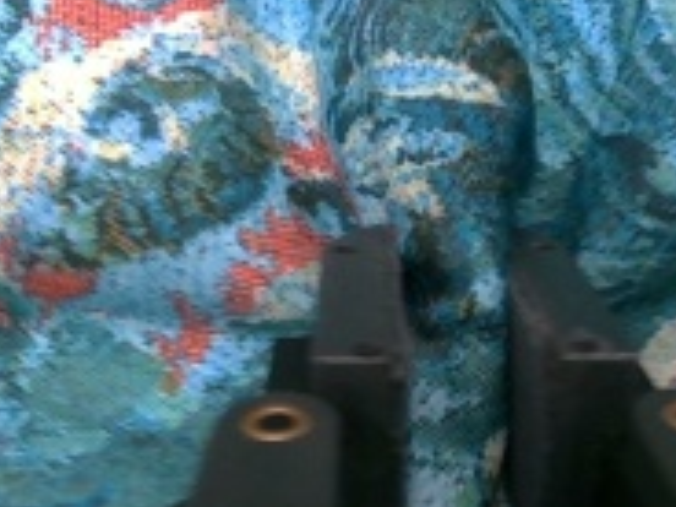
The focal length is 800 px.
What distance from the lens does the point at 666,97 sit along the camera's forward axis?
0.09 metres

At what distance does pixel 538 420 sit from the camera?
0.08m

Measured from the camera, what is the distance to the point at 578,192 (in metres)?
0.09

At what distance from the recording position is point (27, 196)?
0.08 metres

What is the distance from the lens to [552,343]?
75 millimetres

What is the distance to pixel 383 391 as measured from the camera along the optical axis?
7.1cm

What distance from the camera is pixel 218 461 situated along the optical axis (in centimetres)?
6.4

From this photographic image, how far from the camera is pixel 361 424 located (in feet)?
0.23
